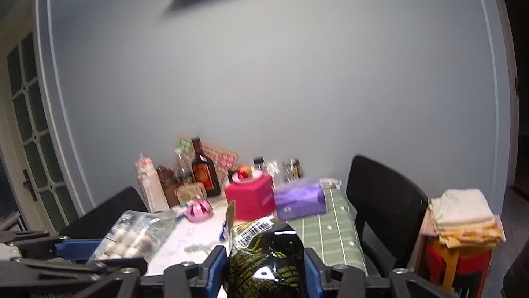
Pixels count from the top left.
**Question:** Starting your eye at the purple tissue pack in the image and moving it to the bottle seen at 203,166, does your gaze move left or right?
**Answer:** Left.

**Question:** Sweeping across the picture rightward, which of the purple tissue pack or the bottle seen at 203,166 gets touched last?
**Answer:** The purple tissue pack.

